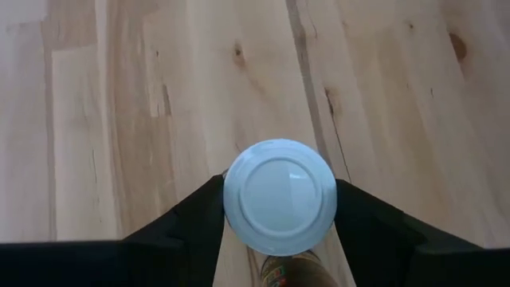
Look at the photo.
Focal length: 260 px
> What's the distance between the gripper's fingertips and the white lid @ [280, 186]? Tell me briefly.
The separation between the fingertips and the white lid @ [280, 186] measures 10 millimeters.
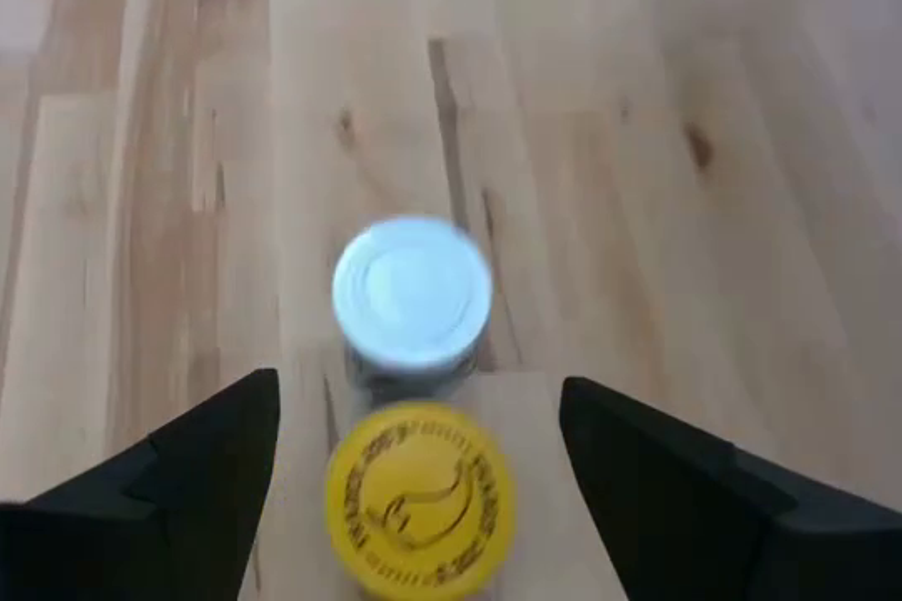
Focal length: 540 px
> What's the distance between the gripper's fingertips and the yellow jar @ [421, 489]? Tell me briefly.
The separation between the fingertips and the yellow jar @ [421, 489] measures 35 millimeters.
